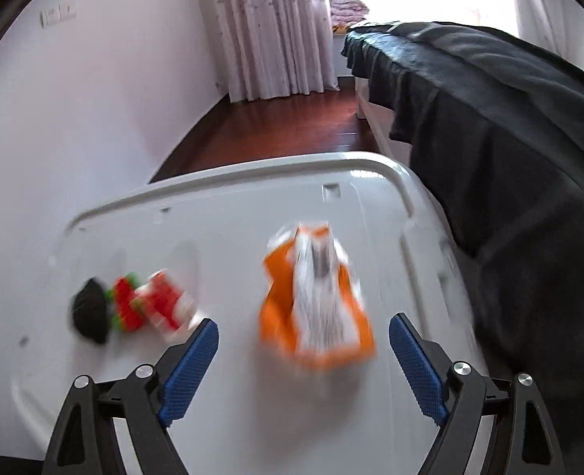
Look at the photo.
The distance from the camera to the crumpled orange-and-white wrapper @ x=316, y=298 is 14.6 centimetres.
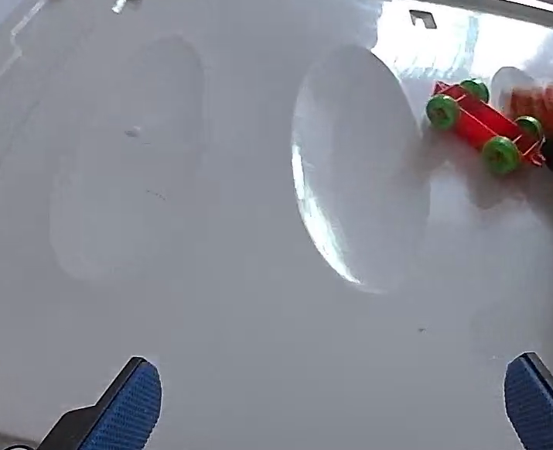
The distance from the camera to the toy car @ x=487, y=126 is 23.3 centimetres.
